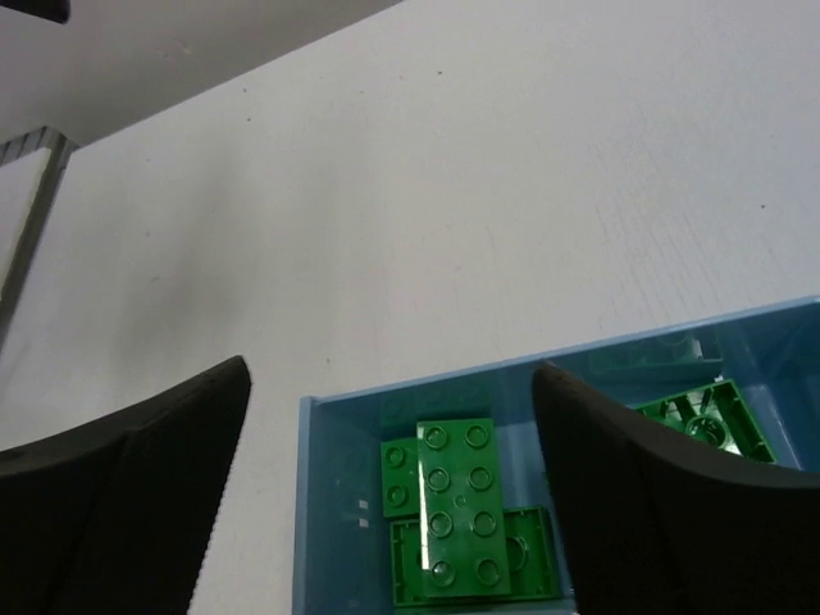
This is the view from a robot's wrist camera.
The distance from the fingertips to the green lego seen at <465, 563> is 8.4cm.
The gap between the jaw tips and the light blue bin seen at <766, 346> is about 12.3cm.
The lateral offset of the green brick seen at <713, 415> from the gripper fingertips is 11.3cm right.
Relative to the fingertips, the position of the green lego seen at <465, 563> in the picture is lower.
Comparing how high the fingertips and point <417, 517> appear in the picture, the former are higher.
